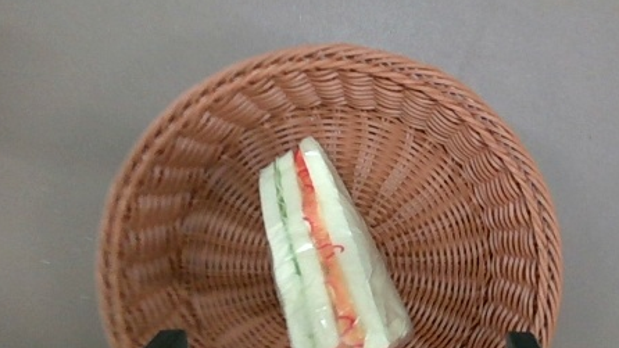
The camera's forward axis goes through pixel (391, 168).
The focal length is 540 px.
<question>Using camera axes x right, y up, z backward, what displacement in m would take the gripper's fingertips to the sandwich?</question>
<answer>(-0.023, -0.004, -0.128)</answer>
